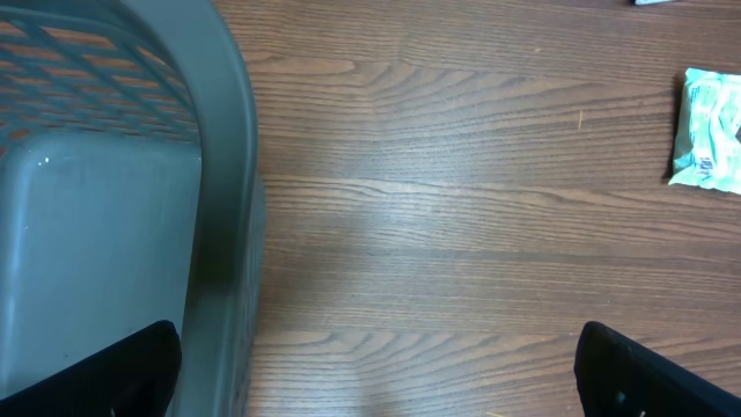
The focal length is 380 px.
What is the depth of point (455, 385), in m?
0.409
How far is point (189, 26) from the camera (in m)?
0.118
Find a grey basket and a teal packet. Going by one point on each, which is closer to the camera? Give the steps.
Grey basket: at (132, 191), depth ≈ 36.0 cm
Teal packet: at (706, 143), depth ≈ 40.1 cm
Comparison: 36.0 < 40.1
Closer to the camera: grey basket
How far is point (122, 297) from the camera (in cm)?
36.0
